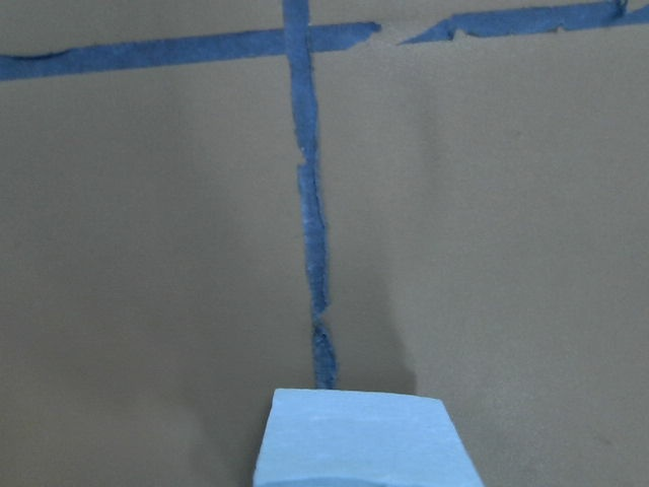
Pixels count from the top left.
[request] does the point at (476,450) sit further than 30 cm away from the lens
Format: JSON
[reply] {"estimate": false}
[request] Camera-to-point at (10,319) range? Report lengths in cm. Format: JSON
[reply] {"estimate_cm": 18.4}
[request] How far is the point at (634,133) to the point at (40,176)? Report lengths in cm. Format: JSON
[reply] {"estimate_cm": 23.3}
